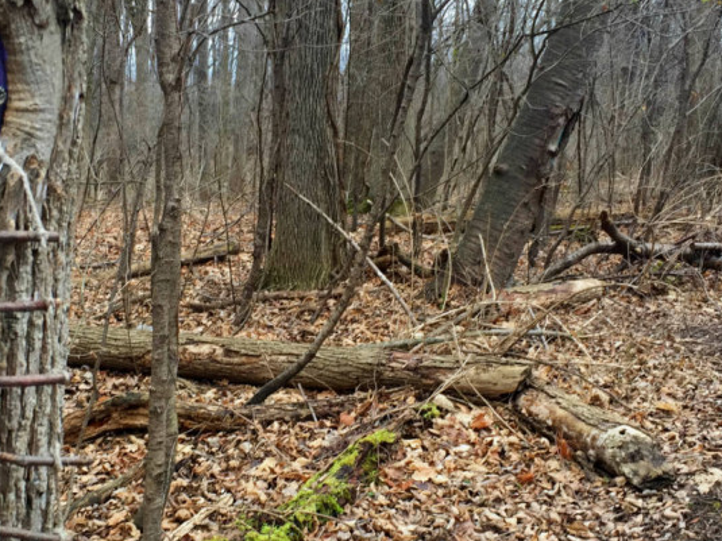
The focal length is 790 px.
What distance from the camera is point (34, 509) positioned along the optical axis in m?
1.52

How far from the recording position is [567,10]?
23.7 ft

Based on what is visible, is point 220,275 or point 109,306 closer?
point 109,306

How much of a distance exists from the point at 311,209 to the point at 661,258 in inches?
174

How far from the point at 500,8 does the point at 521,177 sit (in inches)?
66.5

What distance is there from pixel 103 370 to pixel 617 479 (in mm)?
3789

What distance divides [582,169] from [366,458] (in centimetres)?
647

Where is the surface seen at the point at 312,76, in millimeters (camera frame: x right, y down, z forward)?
(-504, -1935, 8066)

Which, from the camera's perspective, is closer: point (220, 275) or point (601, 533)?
point (601, 533)

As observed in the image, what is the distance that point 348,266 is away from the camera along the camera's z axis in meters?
7.73

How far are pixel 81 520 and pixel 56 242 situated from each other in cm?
312

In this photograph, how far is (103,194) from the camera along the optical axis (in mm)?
9845

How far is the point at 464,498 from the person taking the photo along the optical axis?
428cm

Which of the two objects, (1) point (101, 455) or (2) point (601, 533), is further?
(1) point (101, 455)

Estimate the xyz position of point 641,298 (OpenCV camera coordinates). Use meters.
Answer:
(3.10, 0.33, 9.10)

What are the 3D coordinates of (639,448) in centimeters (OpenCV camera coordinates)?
(156, 101, 457)

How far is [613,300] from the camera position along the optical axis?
8666 mm

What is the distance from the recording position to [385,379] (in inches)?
220

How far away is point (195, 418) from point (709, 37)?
8652 mm

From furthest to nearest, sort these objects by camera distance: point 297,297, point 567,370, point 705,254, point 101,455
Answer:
point 705,254
point 297,297
point 567,370
point 101,455

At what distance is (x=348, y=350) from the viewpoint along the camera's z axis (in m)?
5.78

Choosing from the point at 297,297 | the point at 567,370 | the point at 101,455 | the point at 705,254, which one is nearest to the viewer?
the point at 101,455

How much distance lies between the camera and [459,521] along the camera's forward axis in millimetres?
4059
